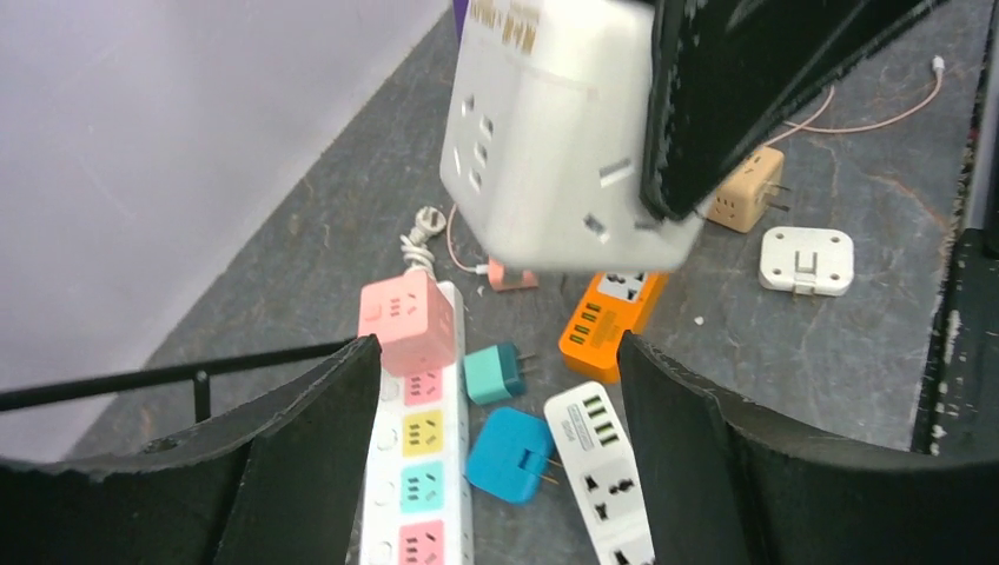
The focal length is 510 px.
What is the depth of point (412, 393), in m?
0.424
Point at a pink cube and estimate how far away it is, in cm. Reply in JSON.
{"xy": [407, 314], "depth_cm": 39.6}
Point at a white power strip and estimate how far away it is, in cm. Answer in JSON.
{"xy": [584, 423], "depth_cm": 36.8}
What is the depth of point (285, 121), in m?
0.688
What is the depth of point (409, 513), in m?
0.369
